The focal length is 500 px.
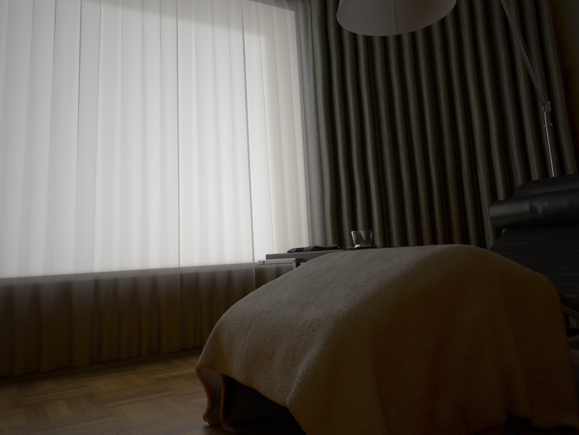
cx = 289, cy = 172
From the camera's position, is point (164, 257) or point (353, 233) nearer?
point (353, 233)

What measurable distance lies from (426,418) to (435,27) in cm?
270

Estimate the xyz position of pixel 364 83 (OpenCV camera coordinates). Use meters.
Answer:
(0.49, -0.58, 3.28)

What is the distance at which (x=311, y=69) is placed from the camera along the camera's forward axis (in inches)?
137

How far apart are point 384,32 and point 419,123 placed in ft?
3.86

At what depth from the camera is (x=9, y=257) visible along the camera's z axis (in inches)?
93.2

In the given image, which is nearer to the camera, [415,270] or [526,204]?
[415,270]

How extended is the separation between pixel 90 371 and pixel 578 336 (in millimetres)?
2143

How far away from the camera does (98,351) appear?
8.22 ft

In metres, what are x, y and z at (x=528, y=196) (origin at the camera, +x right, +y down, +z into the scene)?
(1.03, 0.10, 2.14)

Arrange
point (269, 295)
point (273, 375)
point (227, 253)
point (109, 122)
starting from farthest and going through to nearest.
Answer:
point (227, 253) > point (109, 122) > point (269, 295) > point (273, 375)

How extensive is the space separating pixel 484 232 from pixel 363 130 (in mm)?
994

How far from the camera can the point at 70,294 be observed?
2.48 metres

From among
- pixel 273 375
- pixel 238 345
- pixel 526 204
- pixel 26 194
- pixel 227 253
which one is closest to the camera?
pixel 273 375

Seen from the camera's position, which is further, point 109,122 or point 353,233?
point 109,122

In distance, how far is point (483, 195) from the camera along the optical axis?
3.09 m

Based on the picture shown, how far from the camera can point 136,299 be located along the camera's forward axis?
263 centimetres

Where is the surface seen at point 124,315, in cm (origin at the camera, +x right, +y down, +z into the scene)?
(-84, 73, 256)

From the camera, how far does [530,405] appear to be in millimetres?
1211

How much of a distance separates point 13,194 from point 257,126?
1.43m

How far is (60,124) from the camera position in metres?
2.57

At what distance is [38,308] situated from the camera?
2.39 metres

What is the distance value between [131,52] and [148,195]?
2.71ft
